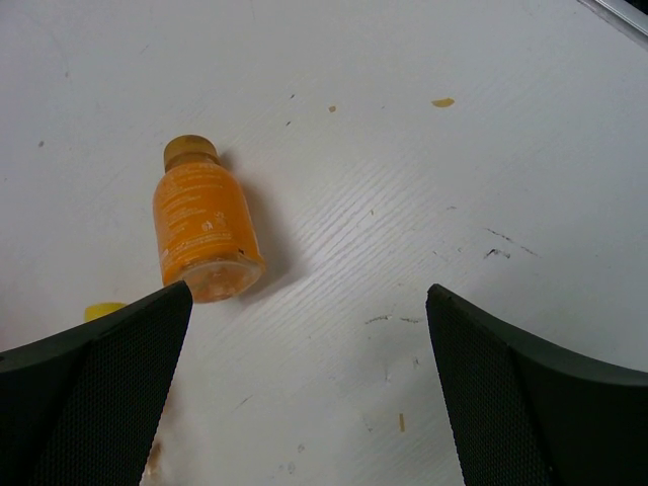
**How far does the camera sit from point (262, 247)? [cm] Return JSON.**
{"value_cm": 29}

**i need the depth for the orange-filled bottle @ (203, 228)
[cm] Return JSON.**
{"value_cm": 23}

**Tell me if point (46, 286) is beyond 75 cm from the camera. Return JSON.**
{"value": false}

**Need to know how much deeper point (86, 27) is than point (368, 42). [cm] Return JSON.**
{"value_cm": 10}

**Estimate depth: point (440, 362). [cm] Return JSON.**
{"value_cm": 13}

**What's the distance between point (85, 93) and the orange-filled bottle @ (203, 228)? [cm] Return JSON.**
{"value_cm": 25}

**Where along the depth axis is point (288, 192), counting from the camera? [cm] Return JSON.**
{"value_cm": 29}

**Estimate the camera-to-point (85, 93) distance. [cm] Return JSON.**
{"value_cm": 38}

